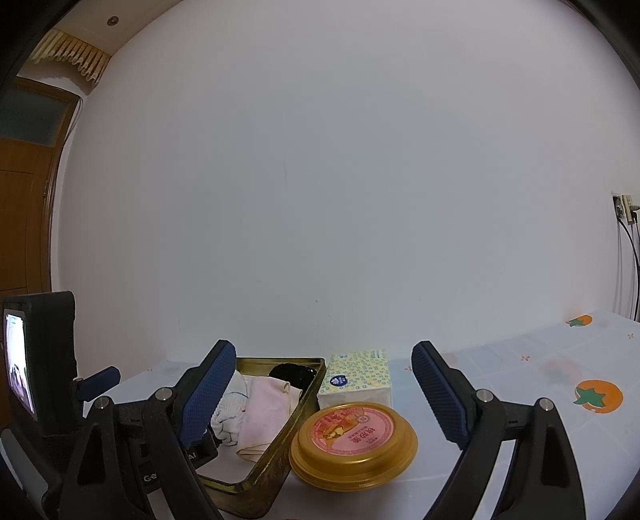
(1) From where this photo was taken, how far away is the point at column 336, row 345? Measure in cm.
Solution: About 45.4 centimetres
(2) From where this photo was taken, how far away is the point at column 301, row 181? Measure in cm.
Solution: About 43.7 centimetres
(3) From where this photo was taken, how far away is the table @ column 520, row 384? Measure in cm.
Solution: About 23.4 centimetres
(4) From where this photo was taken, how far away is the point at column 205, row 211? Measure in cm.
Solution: About 48.2 centimetres
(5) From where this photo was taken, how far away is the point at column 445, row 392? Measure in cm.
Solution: About 7.4 centimetres
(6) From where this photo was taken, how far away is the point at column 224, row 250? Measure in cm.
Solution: About 48.1 centimetres
